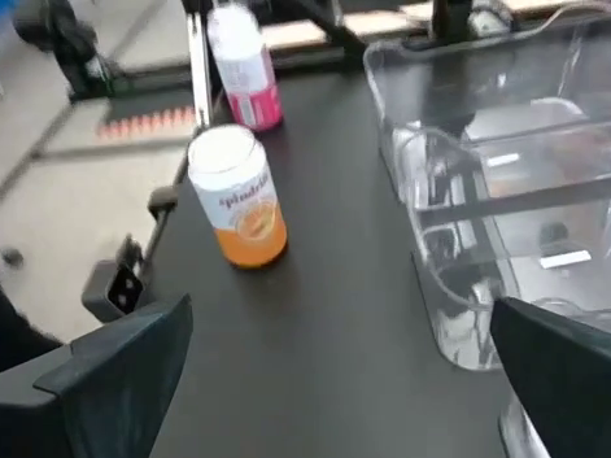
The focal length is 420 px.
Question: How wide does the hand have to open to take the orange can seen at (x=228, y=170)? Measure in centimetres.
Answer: 6.2 centimetres

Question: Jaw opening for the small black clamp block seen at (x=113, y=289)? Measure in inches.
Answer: 2.0 inches

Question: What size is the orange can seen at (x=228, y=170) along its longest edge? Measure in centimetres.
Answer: 13.2 centimetres

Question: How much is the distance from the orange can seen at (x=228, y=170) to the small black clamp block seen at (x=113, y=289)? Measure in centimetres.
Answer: 15.3 centimetres

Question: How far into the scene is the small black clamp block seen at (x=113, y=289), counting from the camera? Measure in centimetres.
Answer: 37.0 centimetres

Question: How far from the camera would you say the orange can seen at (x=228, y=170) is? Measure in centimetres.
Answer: 32.6 centimetres

